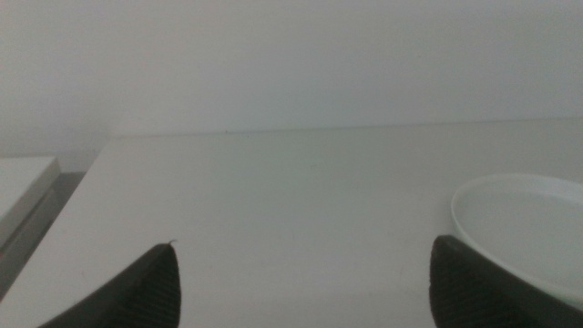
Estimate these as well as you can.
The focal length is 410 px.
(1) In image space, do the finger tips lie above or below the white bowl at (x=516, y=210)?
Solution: The finger tips appear below the white bowl at (x=516, y=210) in the photo.
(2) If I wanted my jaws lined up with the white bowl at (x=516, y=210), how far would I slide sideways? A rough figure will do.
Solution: 23 cm right, roughly.
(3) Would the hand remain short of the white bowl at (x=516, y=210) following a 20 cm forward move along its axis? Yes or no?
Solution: yes
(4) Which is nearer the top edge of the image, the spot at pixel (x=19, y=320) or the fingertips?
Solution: The fingertips are nearer the top of the image than the spot at pixel (x=19, y=320).
